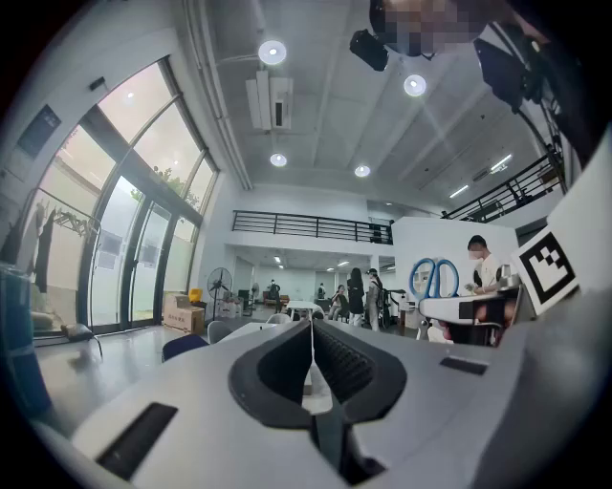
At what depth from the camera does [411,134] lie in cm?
341.6

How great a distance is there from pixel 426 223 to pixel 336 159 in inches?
154.48

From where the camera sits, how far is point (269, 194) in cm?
520.6

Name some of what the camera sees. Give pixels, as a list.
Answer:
- scissors [436, 278]

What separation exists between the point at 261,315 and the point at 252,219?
3.606 meters

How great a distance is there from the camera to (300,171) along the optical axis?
5419mm

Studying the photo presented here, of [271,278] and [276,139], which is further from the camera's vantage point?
[271,278]

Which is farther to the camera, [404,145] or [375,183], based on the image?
[375,183]

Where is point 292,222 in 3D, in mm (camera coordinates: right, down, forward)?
(-535, -836, 4957)

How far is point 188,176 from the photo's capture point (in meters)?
2.682

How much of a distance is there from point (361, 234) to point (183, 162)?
5.688m

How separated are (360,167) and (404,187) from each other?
10.293 ft

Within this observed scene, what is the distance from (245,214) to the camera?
4.886 metres

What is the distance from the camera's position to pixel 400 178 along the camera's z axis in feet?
17.351

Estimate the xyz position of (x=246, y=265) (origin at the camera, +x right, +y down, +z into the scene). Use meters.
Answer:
(-2.938, 0.965, 6.568)

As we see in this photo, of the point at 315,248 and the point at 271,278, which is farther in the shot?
the point at 271,278

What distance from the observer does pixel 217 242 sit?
12.985 feet

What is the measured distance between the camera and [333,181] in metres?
5.391
